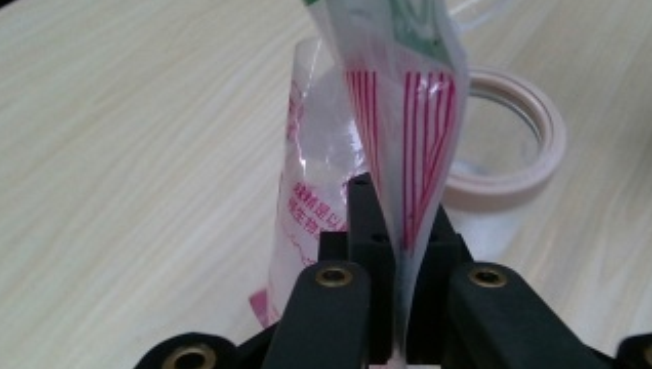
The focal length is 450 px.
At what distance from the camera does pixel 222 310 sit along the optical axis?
9.95 inches

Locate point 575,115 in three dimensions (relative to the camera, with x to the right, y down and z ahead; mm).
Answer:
(187, -52, 324)

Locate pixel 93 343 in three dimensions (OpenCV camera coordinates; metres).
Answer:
(-0.127, 0.087, 0.246)

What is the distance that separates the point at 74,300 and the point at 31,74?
0.701 feet

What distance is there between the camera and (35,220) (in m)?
0.29

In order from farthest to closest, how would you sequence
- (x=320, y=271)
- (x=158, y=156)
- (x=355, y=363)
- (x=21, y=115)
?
(x=21, y=115) > (x=158, y=156) > (x=320, y=271) > (x=355, y=363)

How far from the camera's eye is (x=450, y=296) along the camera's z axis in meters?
0.07

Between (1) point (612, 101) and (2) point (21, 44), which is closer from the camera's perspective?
(1) point (612, 101)

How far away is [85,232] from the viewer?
28.8 cm

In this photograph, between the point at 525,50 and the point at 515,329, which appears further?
the point at 525,50

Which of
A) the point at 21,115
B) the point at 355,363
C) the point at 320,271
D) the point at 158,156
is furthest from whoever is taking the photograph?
the point at 21,115

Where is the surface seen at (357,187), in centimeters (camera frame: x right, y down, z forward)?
(0.8, 0.1, 10.9)

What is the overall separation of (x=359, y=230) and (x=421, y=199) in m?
0.02

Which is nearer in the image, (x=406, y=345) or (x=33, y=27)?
(x=406, y=345)

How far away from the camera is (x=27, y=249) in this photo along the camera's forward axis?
0.929ft

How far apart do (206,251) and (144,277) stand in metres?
0.04

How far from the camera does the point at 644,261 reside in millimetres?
253

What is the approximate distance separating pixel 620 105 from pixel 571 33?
8.7 cm

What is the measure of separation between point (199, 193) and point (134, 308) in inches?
3.23

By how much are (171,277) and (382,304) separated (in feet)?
0.69

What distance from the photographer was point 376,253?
0.08 meters

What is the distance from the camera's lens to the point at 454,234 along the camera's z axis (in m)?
0.09

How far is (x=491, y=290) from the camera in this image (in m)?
0.07
